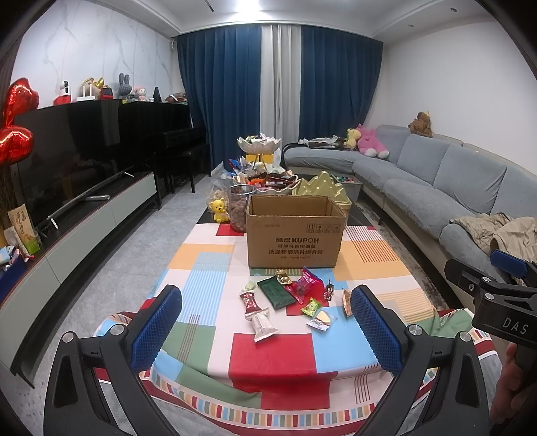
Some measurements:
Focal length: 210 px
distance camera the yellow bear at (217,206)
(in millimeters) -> It's 737 millimeters away.
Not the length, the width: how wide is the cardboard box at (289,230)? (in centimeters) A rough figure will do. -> I'd put it at 23 centimeters.
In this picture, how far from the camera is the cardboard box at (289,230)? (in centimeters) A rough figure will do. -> The camera is 47 centimeters from the cardboard box at (289,230).
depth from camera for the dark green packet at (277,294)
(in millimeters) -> I'd say 444 millimeters.
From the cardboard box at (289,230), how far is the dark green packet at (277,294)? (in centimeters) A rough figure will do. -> approx 15 centimeters
